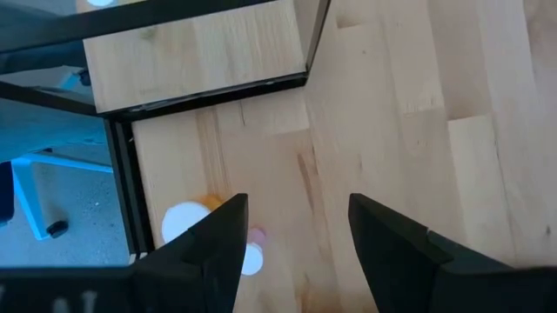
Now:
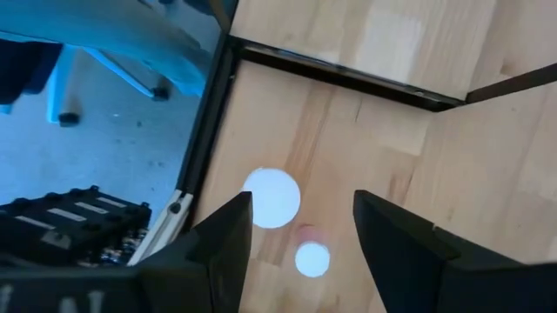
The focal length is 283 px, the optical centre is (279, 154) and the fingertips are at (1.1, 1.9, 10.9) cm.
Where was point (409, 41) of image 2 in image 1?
[238, 46]
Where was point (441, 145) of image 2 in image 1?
[323, 109]
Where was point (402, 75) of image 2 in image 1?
[247, 75]
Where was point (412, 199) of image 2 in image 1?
[322, 166]
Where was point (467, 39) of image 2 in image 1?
[283, 21]
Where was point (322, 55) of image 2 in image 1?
[175, 93]
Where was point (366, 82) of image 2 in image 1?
[224, 93]
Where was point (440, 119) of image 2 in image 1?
[311, 89]
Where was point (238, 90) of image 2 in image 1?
[140, 148]
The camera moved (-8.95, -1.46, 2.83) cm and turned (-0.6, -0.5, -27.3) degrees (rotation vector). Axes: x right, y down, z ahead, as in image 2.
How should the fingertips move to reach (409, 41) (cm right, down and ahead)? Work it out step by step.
In image 1: (238, 46)
Lens distortion: small
Without the rotation = (238, 46) rotated by (0.6, 0.5, 27.3) degrees = (295, 37)
Disparity in x = 295 - 409 = -114 px
Pixels from centre = 295 - 279 = 16 px
Depth = (focal length × move right - pixels from centre × move ahead) / disparity = (283 × (-8.95) - 16 × 2.83) / (-114) = (-2532.85 - 45.28) / (-114) = -2578.13 / (-114) = 22.6 cm
Right of the camera = (x - centre x) × depth / focal length = (409 - 279) × 22.6 / 283 = 10.4 cm
Down from the camera = (y - centre y) × depth / focal length = (41 - 154) × 22.6 / 283 = -9.0 cm
From the fingertips = (right, down, depth) - fingertips = (10.4, -9.0, 22.6) - (1.1, 1.9, 10.9) = (9.3, -10.9, 11.7) cm
Between the fingers? no
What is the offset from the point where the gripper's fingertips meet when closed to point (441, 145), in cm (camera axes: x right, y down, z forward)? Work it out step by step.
In image 1: (323, 109)
Lens distortion: small
Without the rotation = (323, 109) rotated by (0.6, 0.5, 27.3) degrees = (342, 132)
Disparity in x = 342 - 441 = -99 px
Pixels from centre = 342 - 279 = 63 px
Depth = (focal length × move right - pixels from centre × move ahead) / disparity = (283 × (-8.95) - 63 × 2.83) / (-99) = (-2532.85 - 178.29) / (-99) = -2711.14 / (-99) = 27.4 cm
Right of the camera ≈ 15.9 cm
Down from the camera ≈ -0.8 cm
From the fingertips = (right, down, depth) - fingertips = (15.9, -0.8, 27.4) - (1.1, 1.9, 10.9) = (14.8, -2.7, 16.5) cm
Between the fingers? no
